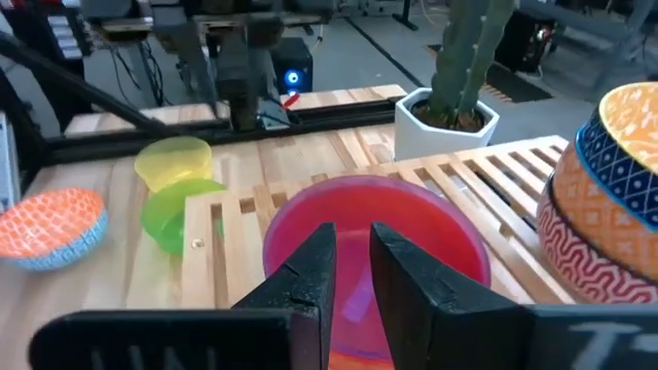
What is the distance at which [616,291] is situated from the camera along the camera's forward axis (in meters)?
0.176

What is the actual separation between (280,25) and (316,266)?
0.241 meters

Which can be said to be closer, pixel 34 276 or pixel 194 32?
pixel 194 32

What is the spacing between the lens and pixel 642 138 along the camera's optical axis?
22.0cm

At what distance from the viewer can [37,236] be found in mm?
448

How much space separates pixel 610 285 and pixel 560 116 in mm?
2902

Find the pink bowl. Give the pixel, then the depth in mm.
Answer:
(411,224), 223 mm

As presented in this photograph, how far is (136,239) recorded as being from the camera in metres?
0.467

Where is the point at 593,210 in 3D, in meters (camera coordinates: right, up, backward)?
(0.138, -0.014, -0.172)

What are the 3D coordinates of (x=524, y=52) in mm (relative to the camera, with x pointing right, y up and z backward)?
(1863, 1235, -3145)

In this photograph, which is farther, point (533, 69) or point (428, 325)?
point (533, 69)

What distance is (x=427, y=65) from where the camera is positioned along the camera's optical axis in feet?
11.064

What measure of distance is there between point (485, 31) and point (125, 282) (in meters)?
0.521

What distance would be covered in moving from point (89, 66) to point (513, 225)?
233.9cm

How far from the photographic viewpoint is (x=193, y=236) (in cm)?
25.2

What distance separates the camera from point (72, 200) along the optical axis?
0.474 metres

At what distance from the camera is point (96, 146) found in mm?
632

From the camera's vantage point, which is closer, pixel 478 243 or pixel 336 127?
pixel 478 243
